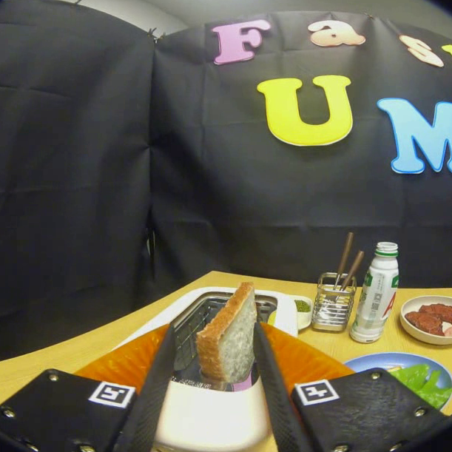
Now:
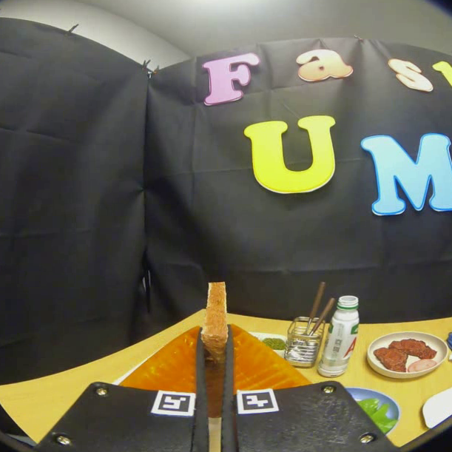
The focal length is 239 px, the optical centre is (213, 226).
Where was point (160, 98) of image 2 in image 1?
[167, 60]
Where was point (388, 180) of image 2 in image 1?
[406, 140]
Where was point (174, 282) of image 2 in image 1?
[181, 241]
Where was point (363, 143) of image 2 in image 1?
[379, 104]
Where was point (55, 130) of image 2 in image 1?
[58, 86]
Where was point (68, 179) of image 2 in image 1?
[70, 133]
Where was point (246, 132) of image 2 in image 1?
[259, 87]
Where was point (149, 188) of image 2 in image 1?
[155, 144]
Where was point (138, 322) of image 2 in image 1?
[142, 287]
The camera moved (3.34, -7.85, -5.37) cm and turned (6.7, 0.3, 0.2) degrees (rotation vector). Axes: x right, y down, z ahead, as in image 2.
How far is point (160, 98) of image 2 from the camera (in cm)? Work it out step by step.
In image 1: (167, 60)
Lens distortion: too large to triangulate
Depth by eye ~ 93.2 cm
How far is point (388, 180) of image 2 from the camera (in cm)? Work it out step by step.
In image 1: (406, 140)
Lens distortion: too large to triangulate
Depth by eye ~ 57.2 cm
